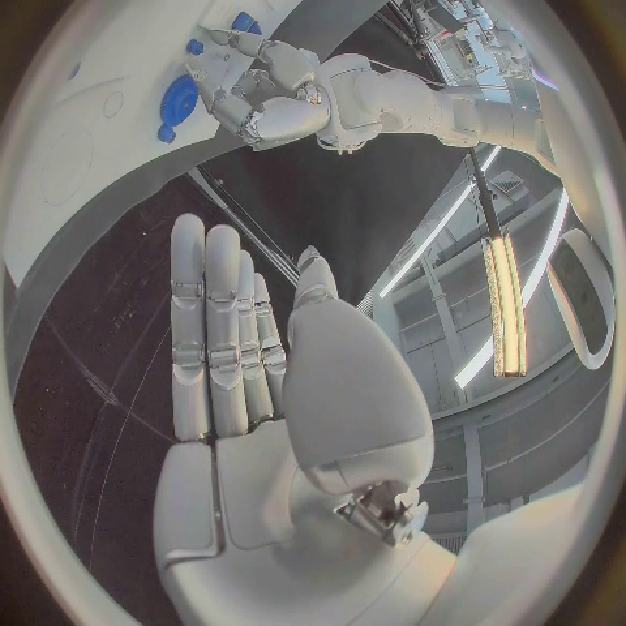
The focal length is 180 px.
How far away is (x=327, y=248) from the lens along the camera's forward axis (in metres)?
1.070

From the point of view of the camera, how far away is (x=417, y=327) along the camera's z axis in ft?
8.121

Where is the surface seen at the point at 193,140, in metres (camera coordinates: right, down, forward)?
(-0.202, -0.246, 0.217)

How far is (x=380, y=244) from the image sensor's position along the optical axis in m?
1.074

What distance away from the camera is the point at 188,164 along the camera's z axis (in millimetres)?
260

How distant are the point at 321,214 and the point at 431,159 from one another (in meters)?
0.814

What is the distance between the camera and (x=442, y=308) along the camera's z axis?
182.1 cm

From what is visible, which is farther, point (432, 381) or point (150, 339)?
point (432, 381)

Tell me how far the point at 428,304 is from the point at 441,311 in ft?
2.024

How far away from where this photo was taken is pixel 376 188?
90.0 centimetres

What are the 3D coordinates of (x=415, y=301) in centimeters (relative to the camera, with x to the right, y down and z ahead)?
(181.1, -13.5, 260.0)

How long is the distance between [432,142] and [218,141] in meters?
1.238

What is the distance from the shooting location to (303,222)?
38.46 inches

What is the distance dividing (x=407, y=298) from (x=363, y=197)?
2.325m

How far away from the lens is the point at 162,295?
55.6 centimetres

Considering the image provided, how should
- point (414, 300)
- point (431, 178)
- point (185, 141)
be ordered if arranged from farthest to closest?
1. point (414, 300)
2. point (431, 178)
3. point (185, 141)

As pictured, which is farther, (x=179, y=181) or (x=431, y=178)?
(x=431, y=178)

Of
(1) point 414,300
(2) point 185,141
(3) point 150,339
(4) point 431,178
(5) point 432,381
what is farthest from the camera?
(1) point 414,300

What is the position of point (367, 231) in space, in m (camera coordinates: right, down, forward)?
(0.381, -0.407, 1.027)

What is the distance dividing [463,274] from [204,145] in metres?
3.210

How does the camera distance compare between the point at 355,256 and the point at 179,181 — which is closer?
the point at 179,181

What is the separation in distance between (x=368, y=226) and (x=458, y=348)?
1.517 m

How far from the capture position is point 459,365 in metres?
1.378
